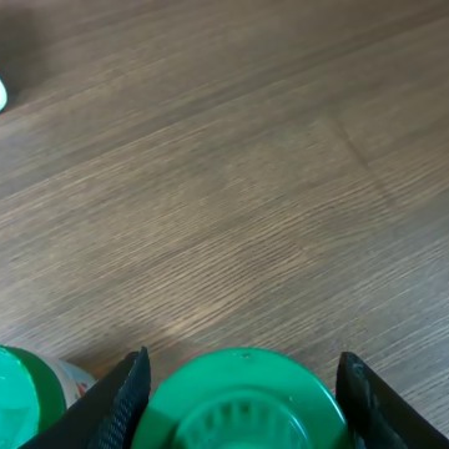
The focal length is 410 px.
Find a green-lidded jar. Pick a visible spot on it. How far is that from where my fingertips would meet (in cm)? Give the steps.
Where the fingertips would meet: pixel (243, 372), depth ~ 9.5 cm
Green-lidded jar: pixel (243, 399), depth ~ 7.5 cm
Forward = object depth - fingertip depth = 7.5 - 9.5 = -2.0 cm
Right of the fingertips ~ 0.0 cm
Down from the fingertips ~ -0.2 cm
Straight-line distance = sqrt(forward**2 + right**2 + down**2) = sqrt((-2.0)**2 + 0.0**2 + (-0.2)**2) = 2.0 cm
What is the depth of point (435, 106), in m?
0.321
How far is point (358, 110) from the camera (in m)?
0.320
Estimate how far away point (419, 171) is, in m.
0.295
